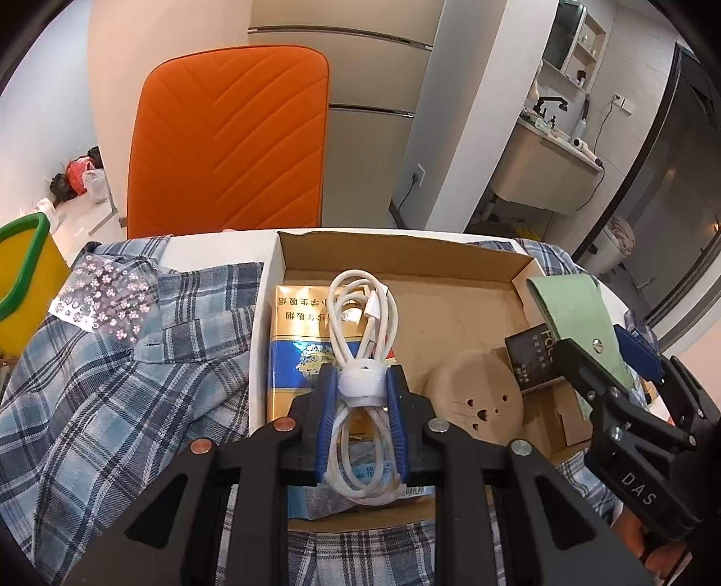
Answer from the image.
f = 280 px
> Does the camera see the spot at 140,178 from a shorter distance than the spot at 414,321?
No
> I want to know how far the spot at 354,522 is from the camera. Answer in a sentence.
The image puts the spot at 354,522 at a depth of 10.1 cm.
> Would you say the spot at 235,194 sits under 30 cm away from the camera?
No
> camera to the spot at 321,272 longer than camera to the spot at 297,457?
Yes
